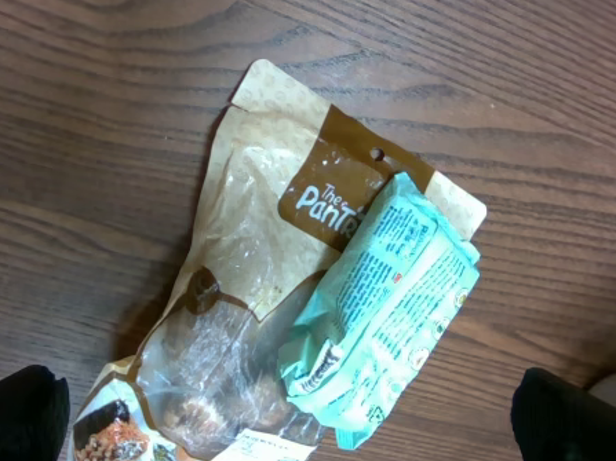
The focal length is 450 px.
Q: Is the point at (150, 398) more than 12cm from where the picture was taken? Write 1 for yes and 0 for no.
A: 1
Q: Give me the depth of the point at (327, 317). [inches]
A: 8.4in
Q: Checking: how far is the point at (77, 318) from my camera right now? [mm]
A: 226mm
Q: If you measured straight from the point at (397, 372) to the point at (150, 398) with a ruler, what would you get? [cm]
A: 12.3cm
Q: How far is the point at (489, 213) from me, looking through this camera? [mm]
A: 264mm
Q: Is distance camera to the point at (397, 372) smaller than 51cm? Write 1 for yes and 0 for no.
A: 1
